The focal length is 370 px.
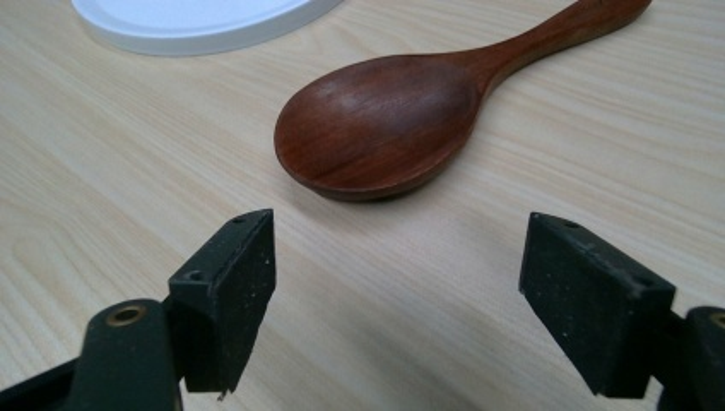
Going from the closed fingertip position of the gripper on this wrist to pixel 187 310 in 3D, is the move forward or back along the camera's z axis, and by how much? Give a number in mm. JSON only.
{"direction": "back", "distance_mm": 48}

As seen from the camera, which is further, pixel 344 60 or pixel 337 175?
pixel 344 60

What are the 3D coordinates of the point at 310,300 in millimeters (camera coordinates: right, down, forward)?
(-19, 35, 135)

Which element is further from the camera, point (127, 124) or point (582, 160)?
point (127, 124)

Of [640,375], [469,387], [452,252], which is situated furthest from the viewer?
[452,252]

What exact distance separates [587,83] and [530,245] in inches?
5.13

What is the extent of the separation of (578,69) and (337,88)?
12.2cm

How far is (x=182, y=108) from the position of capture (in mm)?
195

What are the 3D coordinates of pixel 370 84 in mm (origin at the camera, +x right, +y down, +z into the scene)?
(4, -53, 165)

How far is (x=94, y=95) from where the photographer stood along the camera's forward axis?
207 mm

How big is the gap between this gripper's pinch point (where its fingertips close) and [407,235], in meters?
0.034

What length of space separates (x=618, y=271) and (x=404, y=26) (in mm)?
190

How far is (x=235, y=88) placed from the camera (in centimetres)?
20.0

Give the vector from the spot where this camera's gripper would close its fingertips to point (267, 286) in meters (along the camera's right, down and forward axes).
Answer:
(-0.032, 0.013, -0.021)

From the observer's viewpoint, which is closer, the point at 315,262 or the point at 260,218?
the point at 260,218

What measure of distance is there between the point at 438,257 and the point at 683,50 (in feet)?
0.556

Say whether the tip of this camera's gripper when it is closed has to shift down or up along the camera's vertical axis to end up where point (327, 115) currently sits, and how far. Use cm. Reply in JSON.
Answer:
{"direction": "up", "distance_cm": 4.5}

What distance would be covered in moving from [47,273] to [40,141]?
3.28 inches

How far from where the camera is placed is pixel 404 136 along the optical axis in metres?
0.153

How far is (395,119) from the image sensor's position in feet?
0.511

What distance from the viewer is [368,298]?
0.438 ft

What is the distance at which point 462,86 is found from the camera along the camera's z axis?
16.6 centimetres

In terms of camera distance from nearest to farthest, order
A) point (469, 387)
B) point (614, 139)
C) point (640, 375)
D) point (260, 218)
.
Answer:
point (640, 375)
point (260, 218)
point (469, 387)
point (614, 139)

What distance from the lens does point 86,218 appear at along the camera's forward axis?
0.163 metres

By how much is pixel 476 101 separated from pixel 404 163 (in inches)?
1.82

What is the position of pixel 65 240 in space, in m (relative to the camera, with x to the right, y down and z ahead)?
(-0.127, 0.015, 0.158)

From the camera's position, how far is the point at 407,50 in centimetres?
20.4
